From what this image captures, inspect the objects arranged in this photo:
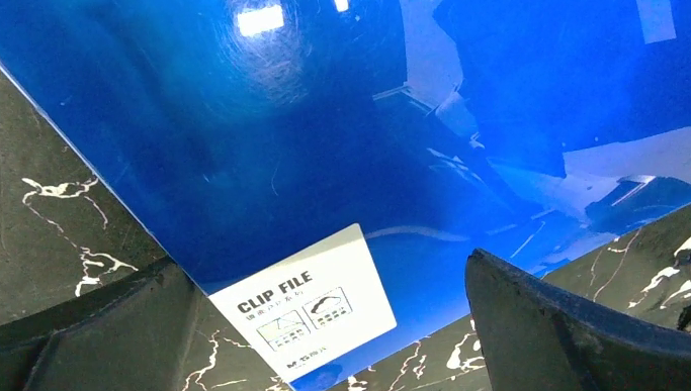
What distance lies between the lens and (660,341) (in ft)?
0.23

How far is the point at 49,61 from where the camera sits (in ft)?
0.31

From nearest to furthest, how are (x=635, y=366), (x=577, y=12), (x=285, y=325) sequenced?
(x=635, y=366) < (x=577, y=12) < (x=285, y=325)

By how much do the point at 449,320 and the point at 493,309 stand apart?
9.0 centimetres

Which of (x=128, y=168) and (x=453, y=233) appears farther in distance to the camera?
(x=453, y=233)

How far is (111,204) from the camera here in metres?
0.13

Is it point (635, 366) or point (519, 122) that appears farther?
point (519, 122)

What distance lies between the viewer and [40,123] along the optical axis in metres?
0.11

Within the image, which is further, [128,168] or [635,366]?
[128,168]

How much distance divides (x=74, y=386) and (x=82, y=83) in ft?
0.21

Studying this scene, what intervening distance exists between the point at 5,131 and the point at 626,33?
0.18 metres

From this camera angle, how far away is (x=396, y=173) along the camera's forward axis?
14.2 centimetres

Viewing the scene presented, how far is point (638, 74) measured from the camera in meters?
0.15

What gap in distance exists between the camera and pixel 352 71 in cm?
11.7

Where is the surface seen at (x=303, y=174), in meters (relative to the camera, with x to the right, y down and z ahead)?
(-0.012, -0.006, 0.129)

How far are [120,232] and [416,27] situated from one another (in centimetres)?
10.7

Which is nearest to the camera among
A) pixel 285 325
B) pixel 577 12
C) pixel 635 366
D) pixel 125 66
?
pixel 635 366

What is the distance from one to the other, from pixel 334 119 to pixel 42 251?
0.319ft

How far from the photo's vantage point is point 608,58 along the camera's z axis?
0.478 ft

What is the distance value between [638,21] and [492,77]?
2.11 inches

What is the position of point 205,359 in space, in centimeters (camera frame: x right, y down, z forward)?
(-6.2, 7.2, 19.1)

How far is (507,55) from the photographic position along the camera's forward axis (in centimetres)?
13.1

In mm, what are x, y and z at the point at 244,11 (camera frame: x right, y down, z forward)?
(-23, -42, 100)
